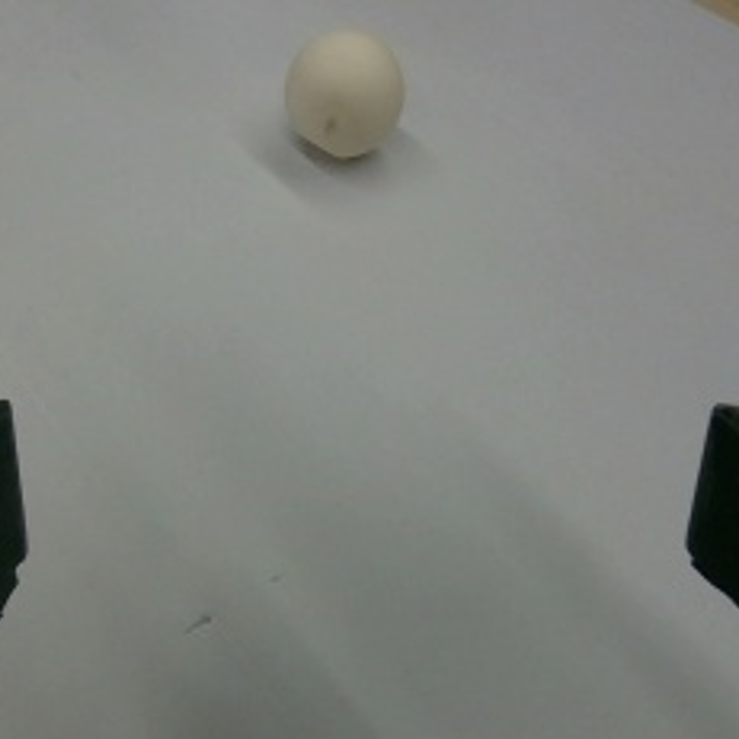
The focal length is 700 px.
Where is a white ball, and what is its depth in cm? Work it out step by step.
Location: (347, 84)
Edge pixels: (300, 137), (388, 49)
Span in the image = √((388 − 300)² + (137 − 49)²) = 124 px
True span ≈ 3.9 cm
Depth = focal length × true span ÷ span in the image = 700 × 3.9 ÷ 124 = 22.0 cm
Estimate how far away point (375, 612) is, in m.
0.15
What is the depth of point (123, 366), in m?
0.18
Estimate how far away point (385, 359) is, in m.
0.19
